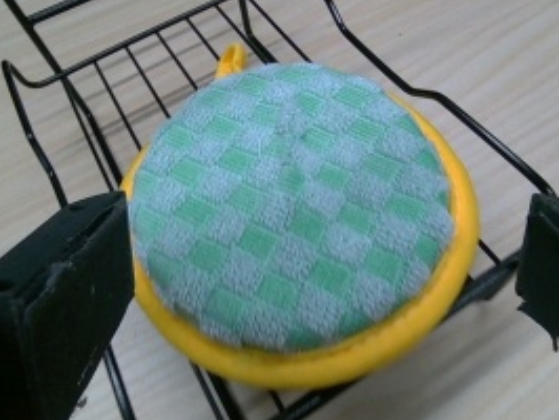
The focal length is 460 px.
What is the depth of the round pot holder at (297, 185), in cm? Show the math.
True span ≈ 10.9 cm
Edges: (188, 354), (405, 103)
Span in the image = √((405 - 188)² + (354 - 103)²) = 332 px
Depth = focal length · true span / span in the image = 460 · 10.9 / 332 = 15.1 cm
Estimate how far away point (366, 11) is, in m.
0.281
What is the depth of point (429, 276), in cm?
13.2
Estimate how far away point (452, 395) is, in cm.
16.8
